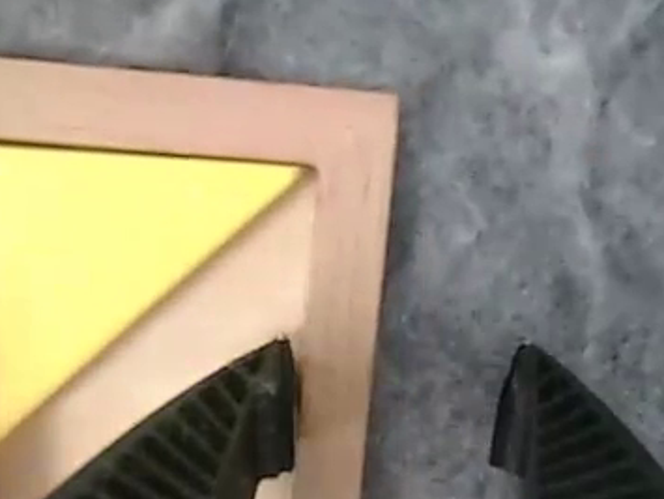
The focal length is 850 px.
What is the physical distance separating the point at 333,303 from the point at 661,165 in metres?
0.050

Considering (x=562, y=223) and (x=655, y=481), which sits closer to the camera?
(x=655, y=481)

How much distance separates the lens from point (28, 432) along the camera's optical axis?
12.5cm

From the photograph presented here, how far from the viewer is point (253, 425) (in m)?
0.109

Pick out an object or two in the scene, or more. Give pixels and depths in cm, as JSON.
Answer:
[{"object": "tray", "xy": [358, 256], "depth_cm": 11.7}]

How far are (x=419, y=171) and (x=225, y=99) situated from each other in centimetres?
2.9

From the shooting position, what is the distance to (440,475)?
128 millimetres

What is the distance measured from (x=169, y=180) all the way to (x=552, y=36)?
0.182 feet

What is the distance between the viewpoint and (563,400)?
0.110 m

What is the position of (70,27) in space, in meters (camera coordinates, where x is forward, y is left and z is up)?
(0.113, 0.035, 0.030)

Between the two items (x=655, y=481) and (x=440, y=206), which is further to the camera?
(x=440, y=206)

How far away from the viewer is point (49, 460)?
4.93 inches

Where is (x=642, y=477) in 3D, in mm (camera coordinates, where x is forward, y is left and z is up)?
(97, -35, -26)

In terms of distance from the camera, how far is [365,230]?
116 mm

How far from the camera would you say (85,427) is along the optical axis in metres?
0.125

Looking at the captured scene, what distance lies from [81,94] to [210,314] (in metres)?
0.036

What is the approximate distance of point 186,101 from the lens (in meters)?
0.112
